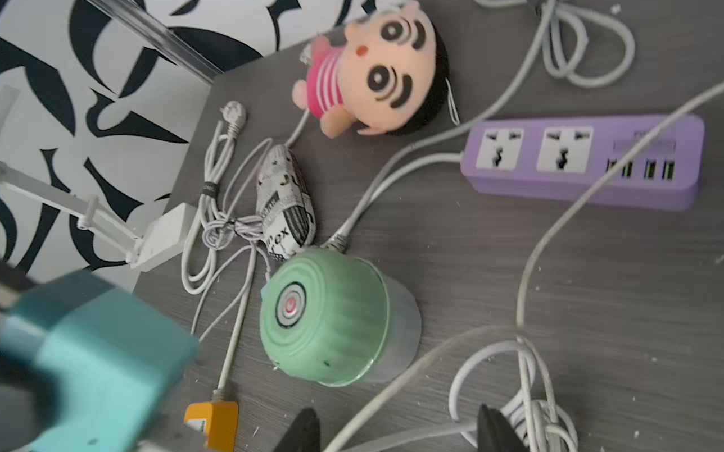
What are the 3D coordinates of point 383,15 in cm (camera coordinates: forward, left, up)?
(35.7, -2.2, 19.0)

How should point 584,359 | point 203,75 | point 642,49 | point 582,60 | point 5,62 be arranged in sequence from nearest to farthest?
point 584,359
point 642,49
point 582,60
point 5,62
point 203,75

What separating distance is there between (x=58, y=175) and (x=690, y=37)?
0.841 meters

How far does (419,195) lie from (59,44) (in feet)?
2.142

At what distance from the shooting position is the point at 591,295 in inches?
9.61

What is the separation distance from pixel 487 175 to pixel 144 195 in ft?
2.223

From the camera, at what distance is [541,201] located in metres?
0.287

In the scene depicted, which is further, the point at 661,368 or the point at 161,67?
the point at 161,67

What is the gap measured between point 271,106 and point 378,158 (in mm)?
281

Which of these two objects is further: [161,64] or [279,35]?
[161,64]

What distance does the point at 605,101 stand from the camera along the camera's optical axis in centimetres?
27.8

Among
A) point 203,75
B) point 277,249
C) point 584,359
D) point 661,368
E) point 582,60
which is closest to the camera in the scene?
point 661,368

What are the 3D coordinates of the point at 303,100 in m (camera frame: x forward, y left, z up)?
(0.449, 0.066, 0.139)

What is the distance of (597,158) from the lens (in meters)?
0.240

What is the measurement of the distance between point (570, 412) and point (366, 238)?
0.233 meters

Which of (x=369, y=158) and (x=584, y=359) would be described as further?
(x=369, y=158)

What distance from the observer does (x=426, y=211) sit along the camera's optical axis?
0.358m

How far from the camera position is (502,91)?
13.60 inches

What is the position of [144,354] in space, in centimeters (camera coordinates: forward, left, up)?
(11.6, 6.0, -3.3)

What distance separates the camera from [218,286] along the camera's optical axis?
0.542 meters

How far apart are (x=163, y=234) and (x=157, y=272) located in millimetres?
75

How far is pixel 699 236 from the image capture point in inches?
8.40

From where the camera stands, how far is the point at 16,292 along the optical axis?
142 millimetres
